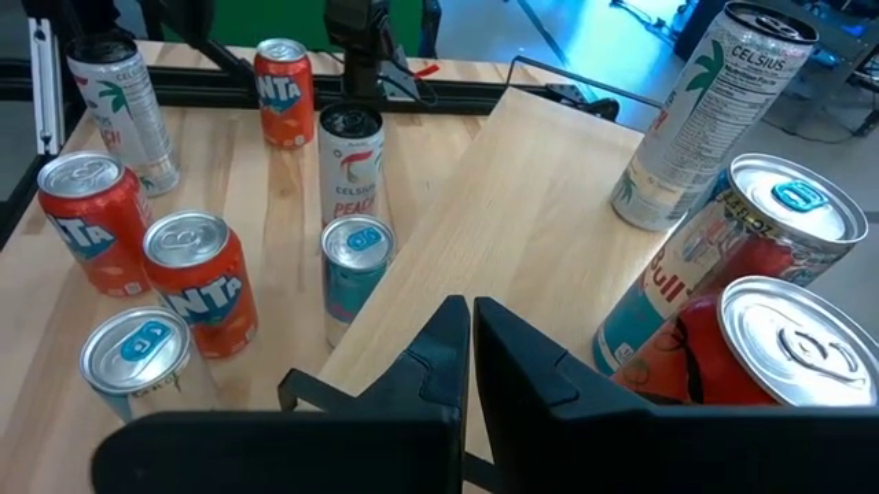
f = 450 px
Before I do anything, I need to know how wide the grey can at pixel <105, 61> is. ~5.8 centimeters
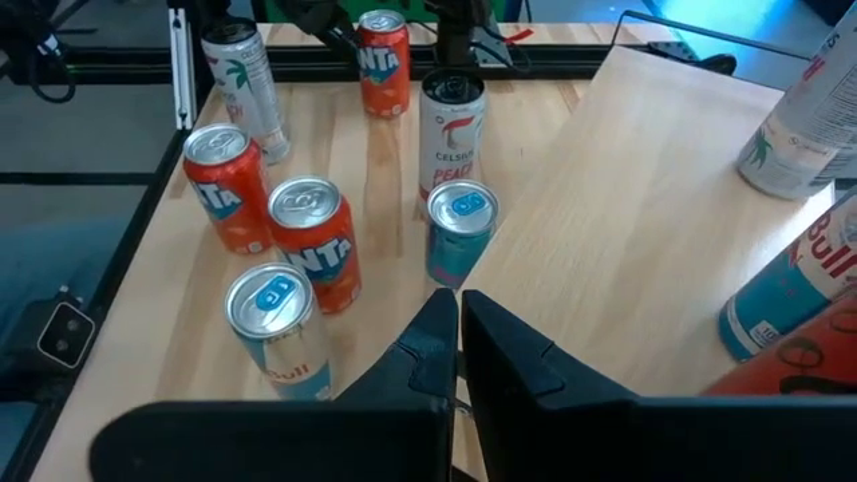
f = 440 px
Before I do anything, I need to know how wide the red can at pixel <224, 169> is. ~5.6 centimeters
